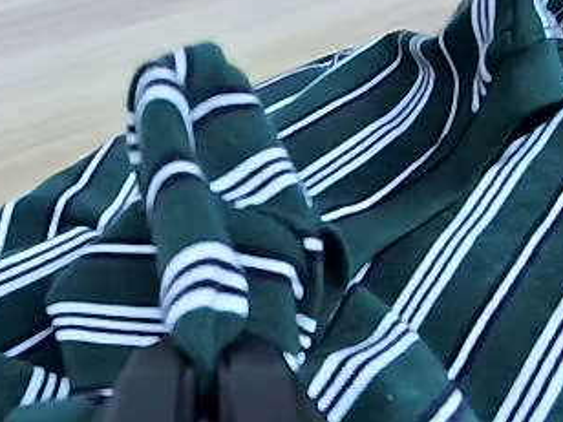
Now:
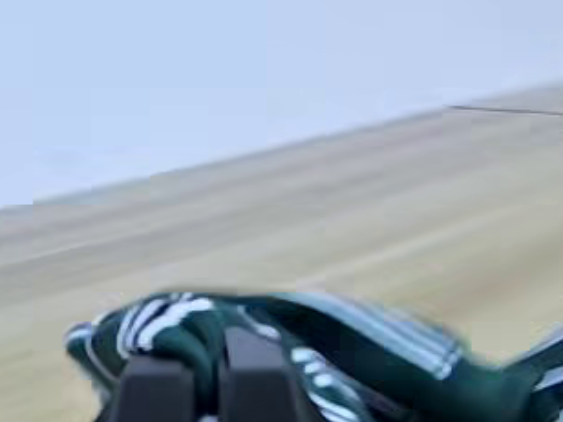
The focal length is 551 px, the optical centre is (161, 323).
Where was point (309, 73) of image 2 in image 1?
out of view
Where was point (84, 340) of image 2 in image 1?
moved
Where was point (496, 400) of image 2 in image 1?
moved
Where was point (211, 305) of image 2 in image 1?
moved
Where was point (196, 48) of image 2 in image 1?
out of view
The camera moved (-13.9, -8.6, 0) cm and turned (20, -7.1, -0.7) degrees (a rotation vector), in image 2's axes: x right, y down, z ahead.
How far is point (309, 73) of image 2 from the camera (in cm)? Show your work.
In image 1: out of view, so can't triangulate
Depth by eye ≈ 72.5 cm
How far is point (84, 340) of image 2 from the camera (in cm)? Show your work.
In image 1: it moved, so can't triangulate
Depth by eye ≈ 11.9 cm
